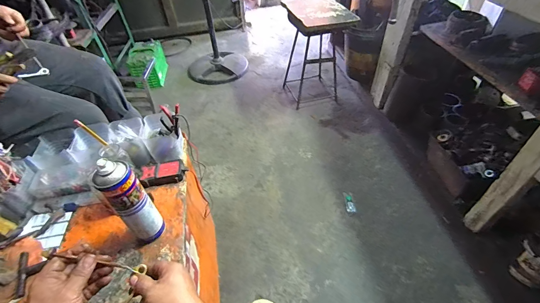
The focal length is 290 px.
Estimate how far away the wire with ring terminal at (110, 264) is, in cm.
46.8
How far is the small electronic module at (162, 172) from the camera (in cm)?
75.1
